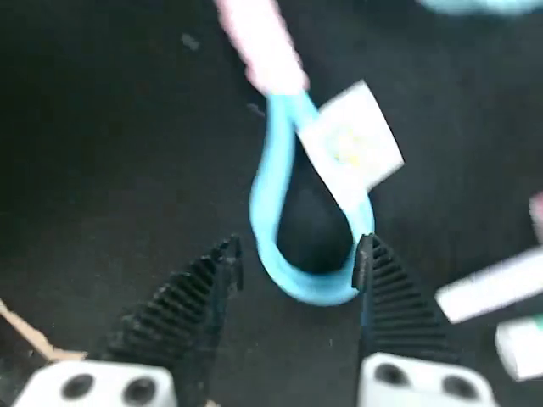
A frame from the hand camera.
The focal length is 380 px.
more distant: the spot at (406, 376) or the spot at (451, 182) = The spot at (451, 182)
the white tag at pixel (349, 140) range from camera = 14.4 centimetres
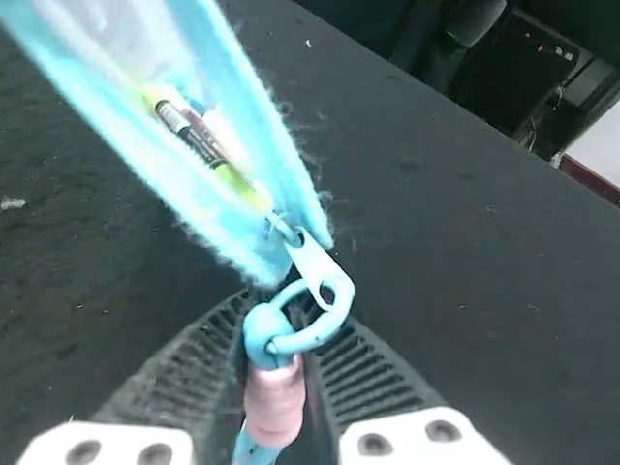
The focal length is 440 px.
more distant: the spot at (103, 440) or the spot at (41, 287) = The spot at (41, 287)
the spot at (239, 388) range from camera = 10.4 centimetres
